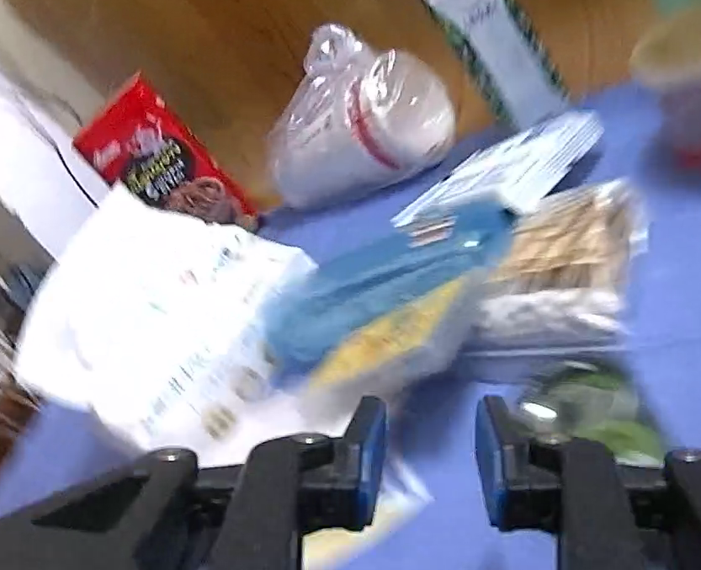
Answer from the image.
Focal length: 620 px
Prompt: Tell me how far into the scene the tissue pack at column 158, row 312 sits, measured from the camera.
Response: Approximately 13.8 inches.

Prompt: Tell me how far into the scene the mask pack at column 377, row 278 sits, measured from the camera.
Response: Approximately 11.9 inches.

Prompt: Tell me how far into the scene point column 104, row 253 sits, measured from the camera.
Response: Approximately 14.6 inches.

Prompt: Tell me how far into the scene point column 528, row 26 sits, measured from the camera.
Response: Approximately 13.6 inches.

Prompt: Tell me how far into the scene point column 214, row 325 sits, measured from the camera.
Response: Approximately 13.4 inches.

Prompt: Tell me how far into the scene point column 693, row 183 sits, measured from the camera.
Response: Approximately 9.4 inches.

